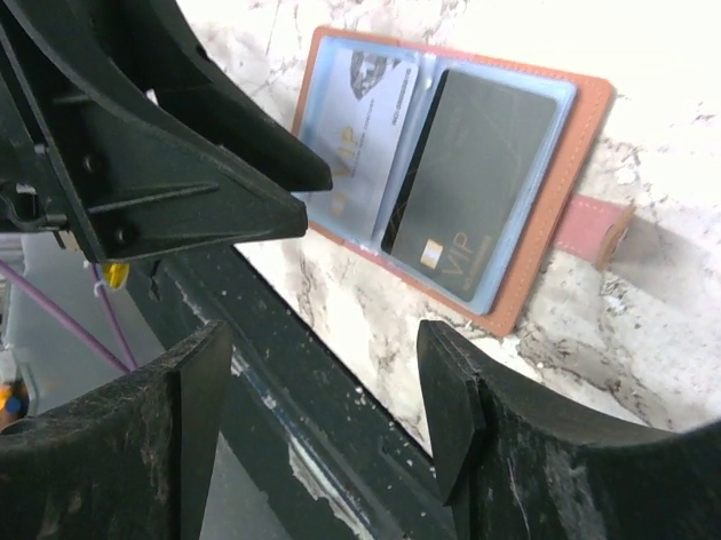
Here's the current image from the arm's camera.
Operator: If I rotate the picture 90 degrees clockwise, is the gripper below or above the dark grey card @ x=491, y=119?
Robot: above
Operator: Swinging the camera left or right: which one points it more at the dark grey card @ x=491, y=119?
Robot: right
